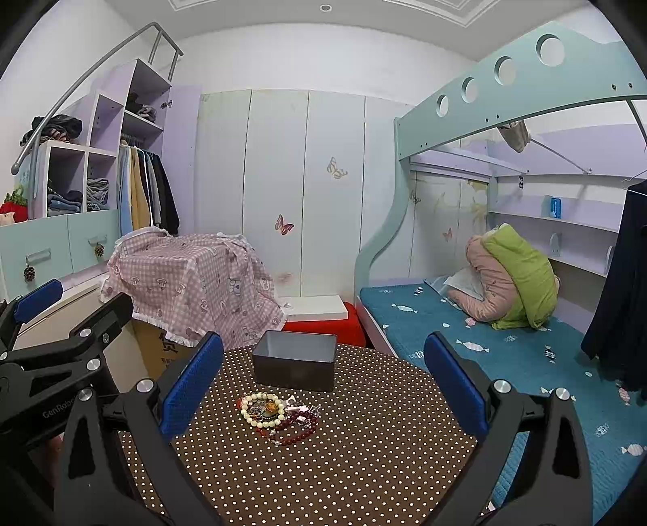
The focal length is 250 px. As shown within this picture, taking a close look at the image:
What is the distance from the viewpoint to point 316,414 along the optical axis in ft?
1.12

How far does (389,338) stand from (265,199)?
113.6 cm

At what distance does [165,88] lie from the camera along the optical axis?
1.18 m

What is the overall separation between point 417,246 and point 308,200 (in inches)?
33.78

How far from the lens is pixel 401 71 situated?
57.25 inches

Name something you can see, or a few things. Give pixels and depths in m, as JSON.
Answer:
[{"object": "box", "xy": [295, 360], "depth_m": 0.388}]

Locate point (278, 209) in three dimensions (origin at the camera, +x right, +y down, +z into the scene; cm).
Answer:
(-29.5, -35.2, 160.2)

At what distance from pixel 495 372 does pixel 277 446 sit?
90.4cm

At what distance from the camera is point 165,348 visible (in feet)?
3.19

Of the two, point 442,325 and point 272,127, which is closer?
point 442,325

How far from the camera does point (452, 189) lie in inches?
66.18

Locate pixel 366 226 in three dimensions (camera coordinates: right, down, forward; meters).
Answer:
(0.294, -0.251, 1.689)

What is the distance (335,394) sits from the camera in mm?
393

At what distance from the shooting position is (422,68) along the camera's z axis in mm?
1459

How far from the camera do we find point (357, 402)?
14.61 inches

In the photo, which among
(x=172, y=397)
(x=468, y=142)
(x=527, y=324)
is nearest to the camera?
(x=172, y=397)

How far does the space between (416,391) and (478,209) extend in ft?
6.17

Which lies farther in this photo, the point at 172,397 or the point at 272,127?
the point at 272,127
